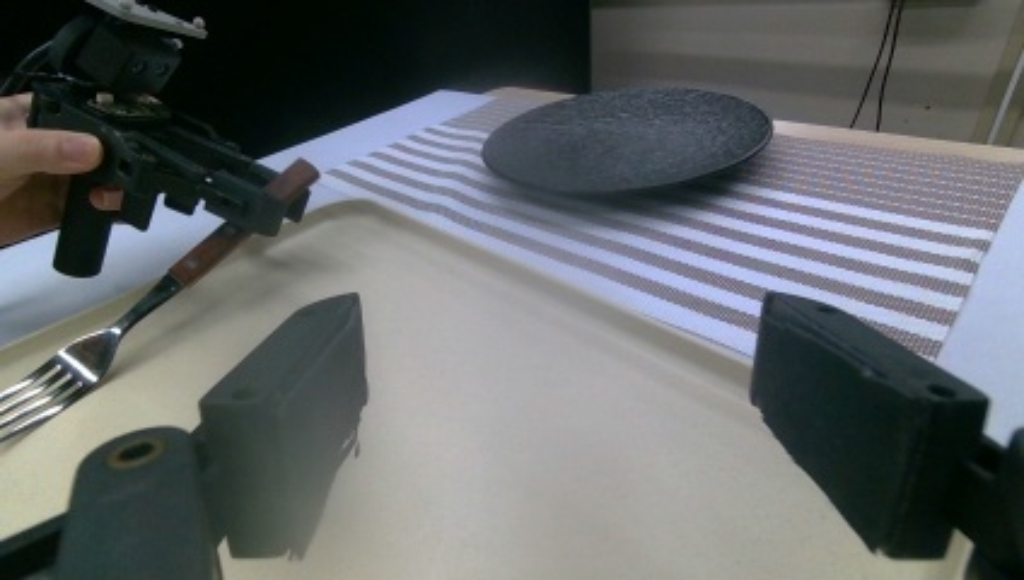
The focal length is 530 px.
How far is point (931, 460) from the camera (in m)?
0.064
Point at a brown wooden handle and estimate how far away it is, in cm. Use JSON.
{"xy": [295, 177], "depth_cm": 30.7}
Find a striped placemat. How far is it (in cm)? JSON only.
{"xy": [851, 225], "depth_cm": 28.4}
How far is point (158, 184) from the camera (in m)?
0.265
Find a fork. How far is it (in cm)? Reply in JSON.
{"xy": [68, 375], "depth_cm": 26.3}
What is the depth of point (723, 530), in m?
0.156
